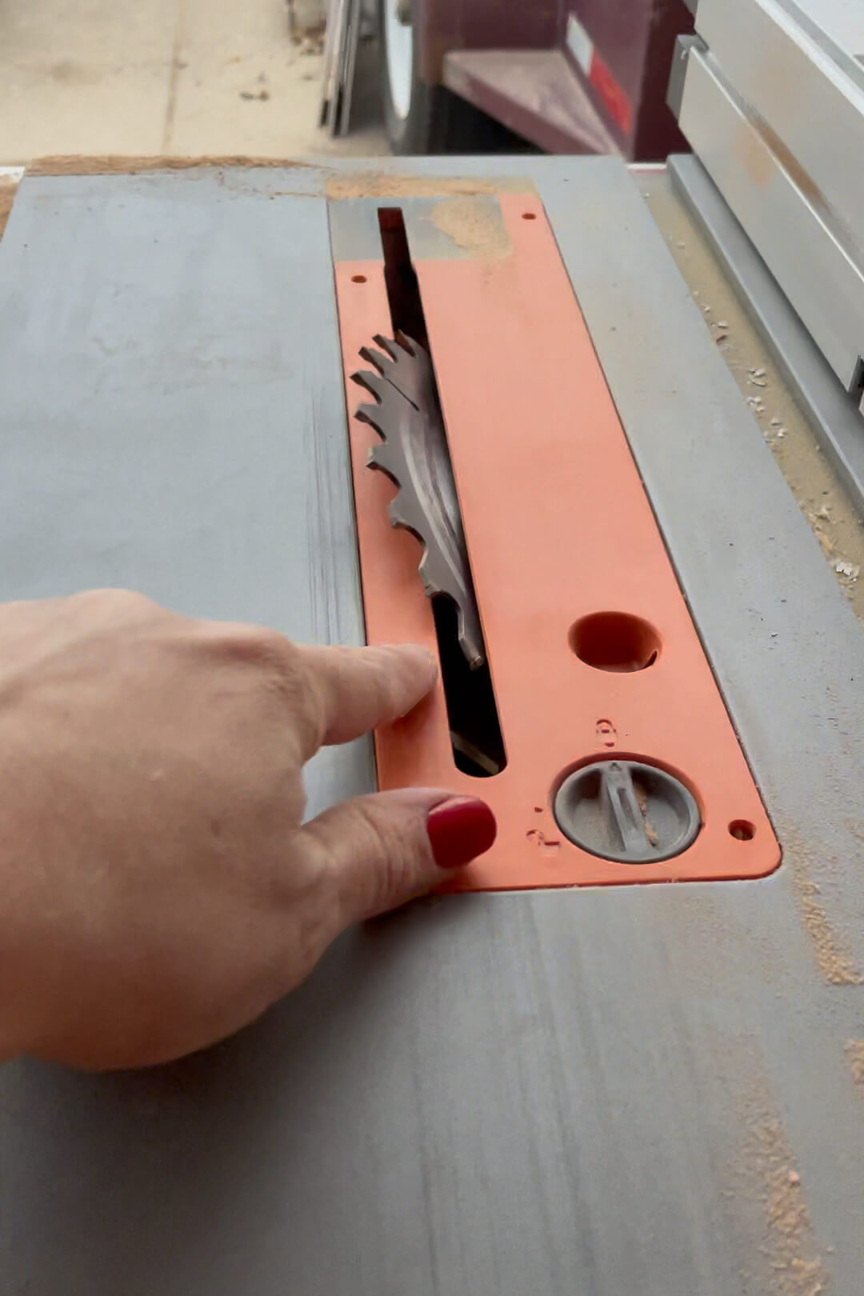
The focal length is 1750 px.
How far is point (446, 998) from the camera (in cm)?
40.8
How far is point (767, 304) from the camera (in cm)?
62.8
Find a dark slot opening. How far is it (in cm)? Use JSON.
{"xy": [456, 670], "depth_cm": 52.5}
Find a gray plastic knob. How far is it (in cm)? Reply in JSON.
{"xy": [627, 811], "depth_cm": 44.4}
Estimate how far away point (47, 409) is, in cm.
57.3
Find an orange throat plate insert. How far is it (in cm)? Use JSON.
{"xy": [543, 570], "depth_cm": 51.0}
